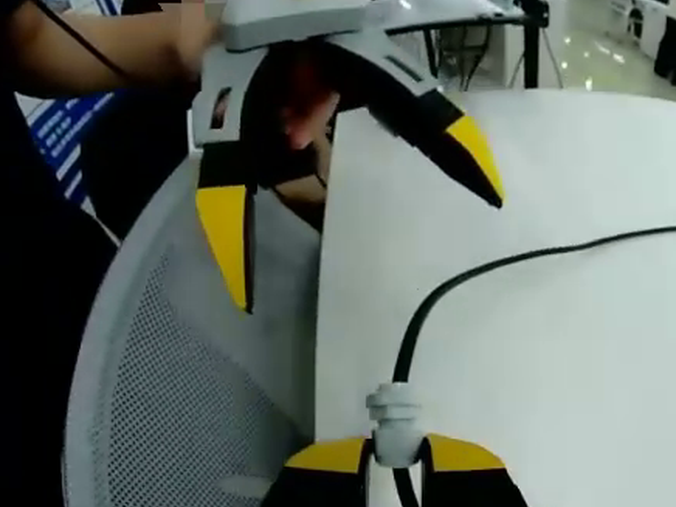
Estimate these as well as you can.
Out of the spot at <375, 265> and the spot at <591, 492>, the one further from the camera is the spot at <375, 265>.
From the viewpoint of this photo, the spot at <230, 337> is 26.5cm away.
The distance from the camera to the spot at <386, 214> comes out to 36.1cm.
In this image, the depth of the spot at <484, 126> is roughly 41.8cm.
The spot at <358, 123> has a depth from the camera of 50.3cm.
